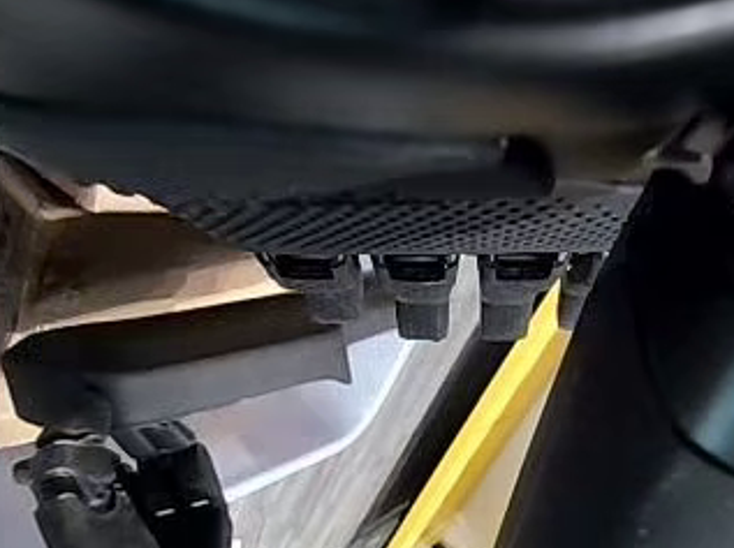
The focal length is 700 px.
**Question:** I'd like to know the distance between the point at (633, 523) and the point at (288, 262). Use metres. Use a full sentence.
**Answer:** The 3D distance between the point at (633, 523) and the point at (288, 262) comes to 0.079 m.

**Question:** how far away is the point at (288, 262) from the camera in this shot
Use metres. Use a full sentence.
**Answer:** From the look of it, the point at (288, 262) is 0.122 m from the camera.

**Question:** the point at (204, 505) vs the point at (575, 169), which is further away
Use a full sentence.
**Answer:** Between the point at (204, 505) and the point at (575, 169), the object deeper in the scene is the point at (204, 505).

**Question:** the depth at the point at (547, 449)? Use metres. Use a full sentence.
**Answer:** Measured from the camera, the point at (547, 449) is 0.067 m away.

